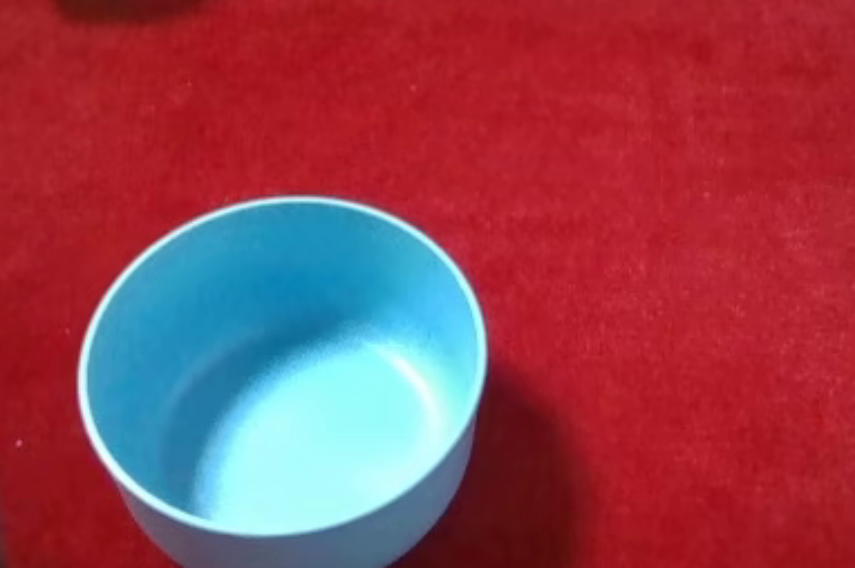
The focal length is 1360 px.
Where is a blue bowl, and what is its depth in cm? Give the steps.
Pixel: (124, 334)
Edge pixels: (195, 220), (397, 561)
Span in the image = √((397 - 195)² + (561 - 220)²) = 396 px
True span ≈ 11.8 cm
Distance = focal length · true span / span in the image = 1360 · 11.8 / 396 = 40.5 cm
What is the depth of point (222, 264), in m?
0.43
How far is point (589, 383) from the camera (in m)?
0.45
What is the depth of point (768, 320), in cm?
46.8
